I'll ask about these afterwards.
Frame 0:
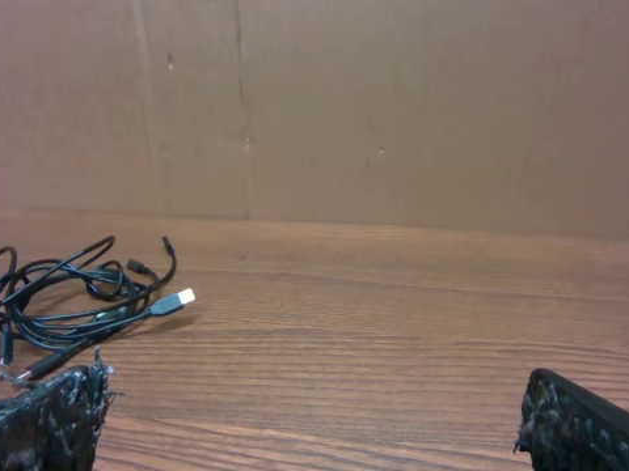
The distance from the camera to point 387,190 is 0.611 meters.
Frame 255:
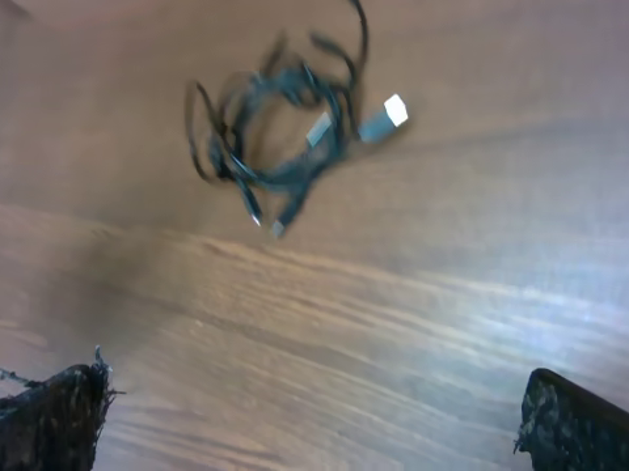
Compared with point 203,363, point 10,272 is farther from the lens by 0.236 meters.
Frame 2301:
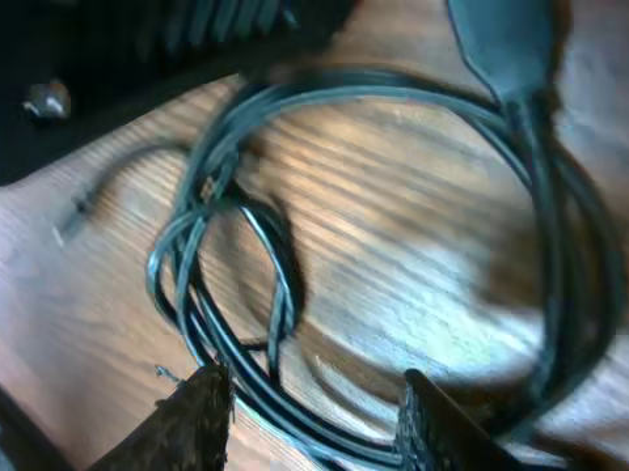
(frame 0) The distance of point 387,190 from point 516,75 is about 0.219 meters.
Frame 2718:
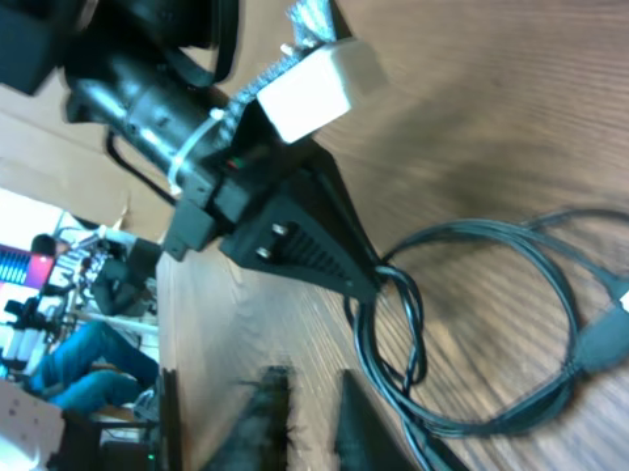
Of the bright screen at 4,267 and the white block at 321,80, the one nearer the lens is the white block.
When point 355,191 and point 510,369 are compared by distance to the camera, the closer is point 510,369.
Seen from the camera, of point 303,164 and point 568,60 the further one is point 568,60.
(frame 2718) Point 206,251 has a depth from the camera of 0.704 meters.
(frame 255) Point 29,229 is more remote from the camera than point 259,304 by 0.254 meters.
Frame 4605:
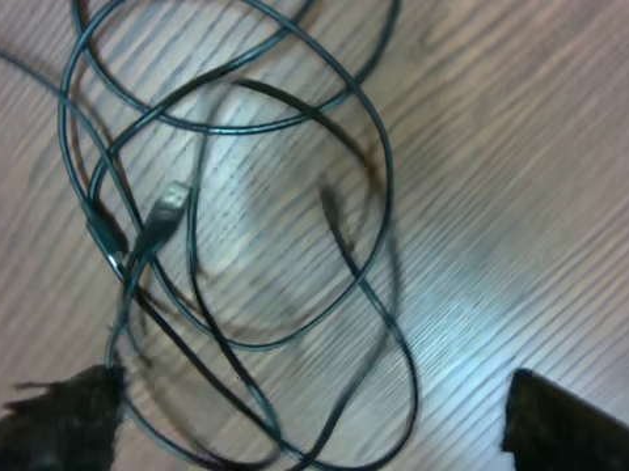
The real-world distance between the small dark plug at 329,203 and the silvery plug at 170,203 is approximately 0.096 meters.
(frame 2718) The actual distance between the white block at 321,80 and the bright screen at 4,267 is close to 3.748 meters.
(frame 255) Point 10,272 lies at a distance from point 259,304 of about 0.481 meters.
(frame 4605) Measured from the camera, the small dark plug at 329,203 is 0.257 meters away.
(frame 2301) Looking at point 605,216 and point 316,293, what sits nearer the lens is point 605,216.
